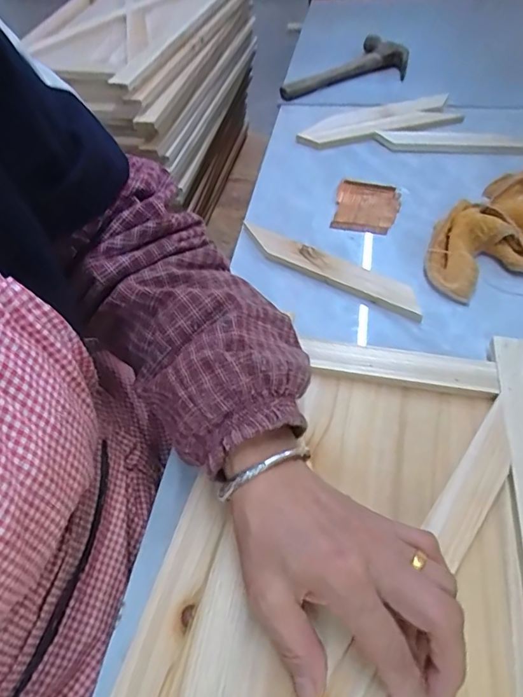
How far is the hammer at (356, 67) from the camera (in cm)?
74.0
